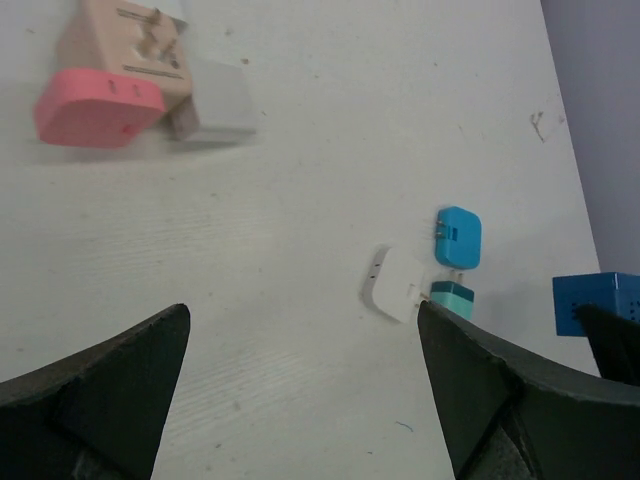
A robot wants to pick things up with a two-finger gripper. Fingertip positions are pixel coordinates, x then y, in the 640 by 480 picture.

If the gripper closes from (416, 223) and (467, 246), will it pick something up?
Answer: No

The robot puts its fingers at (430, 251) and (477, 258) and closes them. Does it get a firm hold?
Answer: Yes

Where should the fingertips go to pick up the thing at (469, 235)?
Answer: [[440, 271], [445, 201]]

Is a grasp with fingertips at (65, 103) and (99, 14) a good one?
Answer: No

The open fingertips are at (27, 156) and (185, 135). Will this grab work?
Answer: No

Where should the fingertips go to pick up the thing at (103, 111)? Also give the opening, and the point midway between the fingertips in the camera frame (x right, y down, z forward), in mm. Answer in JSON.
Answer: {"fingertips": [[19, 54], [164, 159]], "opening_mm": 87, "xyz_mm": [-131, -76, 221]}

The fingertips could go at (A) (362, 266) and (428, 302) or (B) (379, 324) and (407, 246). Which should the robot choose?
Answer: B

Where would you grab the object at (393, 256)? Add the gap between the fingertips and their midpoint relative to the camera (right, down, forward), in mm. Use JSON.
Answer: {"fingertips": [[393, 240], [400, 331]], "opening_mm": 90, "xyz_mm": [69, 42, 385]}

